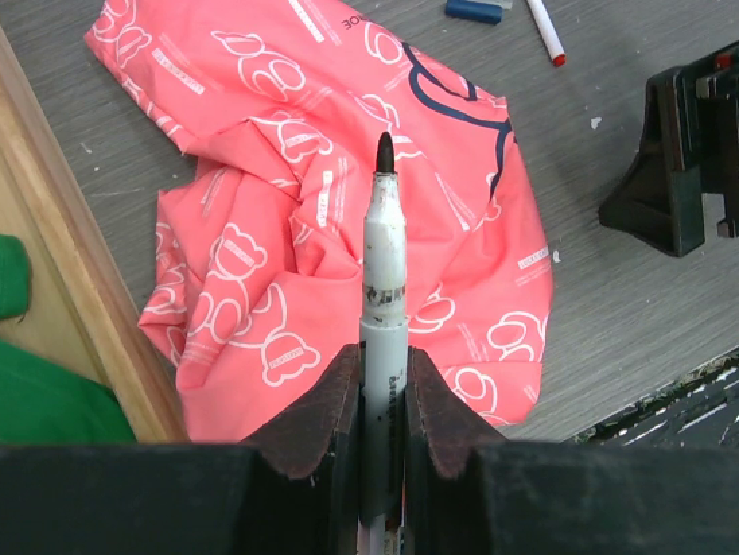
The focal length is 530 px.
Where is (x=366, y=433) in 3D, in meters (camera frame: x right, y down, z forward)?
(-0.001, 0.033, 0.110)

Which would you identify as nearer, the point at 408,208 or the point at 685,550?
the point at 685,550

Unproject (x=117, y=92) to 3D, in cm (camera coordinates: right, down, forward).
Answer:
(-18.1, -13.3, 38.8)

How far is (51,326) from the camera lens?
0.357m

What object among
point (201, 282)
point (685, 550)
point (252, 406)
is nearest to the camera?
point (685, 550)

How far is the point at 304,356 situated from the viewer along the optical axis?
28.5cm

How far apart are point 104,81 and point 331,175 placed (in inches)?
8.23

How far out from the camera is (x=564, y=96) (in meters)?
0.390

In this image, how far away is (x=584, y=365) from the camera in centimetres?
36.0

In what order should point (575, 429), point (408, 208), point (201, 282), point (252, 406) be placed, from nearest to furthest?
point (252, 406)
point (201, 282)
point (408, 208)
point (575, 429)

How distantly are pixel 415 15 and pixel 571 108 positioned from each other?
0.445 ft

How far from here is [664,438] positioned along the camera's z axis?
0.352 meters

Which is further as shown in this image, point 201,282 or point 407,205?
point 407,205

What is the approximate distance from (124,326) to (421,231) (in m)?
0.191

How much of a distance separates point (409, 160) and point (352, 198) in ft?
0.173

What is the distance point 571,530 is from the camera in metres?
0.030

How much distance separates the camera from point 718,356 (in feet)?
1.185

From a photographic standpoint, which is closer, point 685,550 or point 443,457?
point 685,550

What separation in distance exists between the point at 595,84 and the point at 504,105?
0.085m

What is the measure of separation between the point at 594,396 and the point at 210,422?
9.95 inches

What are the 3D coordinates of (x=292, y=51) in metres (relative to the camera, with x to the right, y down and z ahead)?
(-0.050, -0.147, 0.349)

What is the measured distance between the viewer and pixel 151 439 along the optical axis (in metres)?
0.304

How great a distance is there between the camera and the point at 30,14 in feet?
1.304
